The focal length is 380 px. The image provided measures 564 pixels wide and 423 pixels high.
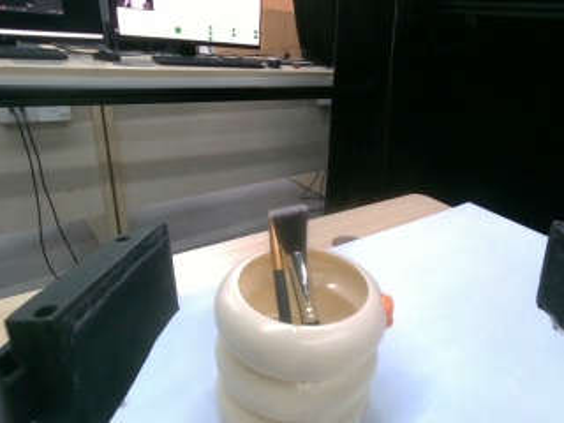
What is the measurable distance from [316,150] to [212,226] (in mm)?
628

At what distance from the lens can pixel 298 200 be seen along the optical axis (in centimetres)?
215.3

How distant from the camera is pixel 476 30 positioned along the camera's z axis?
1189 mm

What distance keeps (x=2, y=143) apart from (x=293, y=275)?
1.221 m

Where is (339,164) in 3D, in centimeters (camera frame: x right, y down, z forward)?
(22.5, -18.1, 147.2)

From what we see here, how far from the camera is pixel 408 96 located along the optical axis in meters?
1.413

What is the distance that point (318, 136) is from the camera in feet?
6.145

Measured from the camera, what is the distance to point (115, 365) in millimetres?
72

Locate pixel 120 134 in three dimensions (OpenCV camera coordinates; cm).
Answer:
(-54.2, -26.0, 134.6)

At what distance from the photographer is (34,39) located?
1.428 m

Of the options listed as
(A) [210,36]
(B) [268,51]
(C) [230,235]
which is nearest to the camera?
(A) [210,36]

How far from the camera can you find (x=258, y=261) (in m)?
0.249

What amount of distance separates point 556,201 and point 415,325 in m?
0.971

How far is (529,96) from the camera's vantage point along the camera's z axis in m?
1.059

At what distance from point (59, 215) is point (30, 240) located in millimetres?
149

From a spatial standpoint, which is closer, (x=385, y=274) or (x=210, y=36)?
(x=385, y=274)

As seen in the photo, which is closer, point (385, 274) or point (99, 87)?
point (385, 274)

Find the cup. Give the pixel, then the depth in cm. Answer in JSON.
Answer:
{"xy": [300, 344], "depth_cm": 19.0}
